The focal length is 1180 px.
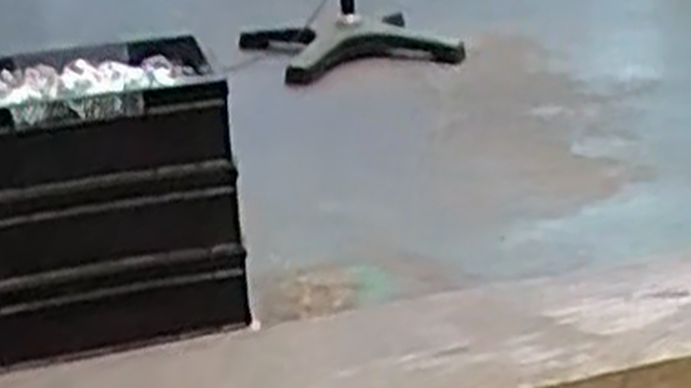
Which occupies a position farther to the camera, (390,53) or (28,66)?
(390,53)

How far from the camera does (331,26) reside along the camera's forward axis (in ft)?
9.06

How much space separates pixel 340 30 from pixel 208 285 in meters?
1.47

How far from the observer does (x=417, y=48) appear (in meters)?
2.63

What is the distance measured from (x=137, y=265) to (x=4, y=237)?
14.4 centimetres

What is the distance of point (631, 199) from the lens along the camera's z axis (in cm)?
197.0

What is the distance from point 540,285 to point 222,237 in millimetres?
369

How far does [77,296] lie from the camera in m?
1.34

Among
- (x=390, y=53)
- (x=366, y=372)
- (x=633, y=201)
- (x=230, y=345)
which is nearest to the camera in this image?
(x=366, y=372)

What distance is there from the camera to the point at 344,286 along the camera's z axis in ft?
5.78

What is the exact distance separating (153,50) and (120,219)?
0.31 meters

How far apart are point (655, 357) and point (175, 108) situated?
0.58m

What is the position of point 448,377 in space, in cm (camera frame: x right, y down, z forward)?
(9.9, 17.7, 113.7)

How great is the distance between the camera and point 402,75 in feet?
8.47

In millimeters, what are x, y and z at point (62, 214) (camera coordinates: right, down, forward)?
(-298, 21, 1277)

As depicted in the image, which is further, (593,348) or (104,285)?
(104,285)

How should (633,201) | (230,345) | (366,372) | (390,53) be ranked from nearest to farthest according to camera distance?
(366,372) < (230,345) < (633,201) < (390,53)

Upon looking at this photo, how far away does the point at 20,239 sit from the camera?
129.2 centimetres

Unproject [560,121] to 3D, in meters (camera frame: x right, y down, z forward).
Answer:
(0.424, -0.143, 2.300)

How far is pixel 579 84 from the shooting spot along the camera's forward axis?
90.42 inches

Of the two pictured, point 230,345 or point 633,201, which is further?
point 633,201

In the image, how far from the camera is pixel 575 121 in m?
2.25

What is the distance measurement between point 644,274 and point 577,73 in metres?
1.20
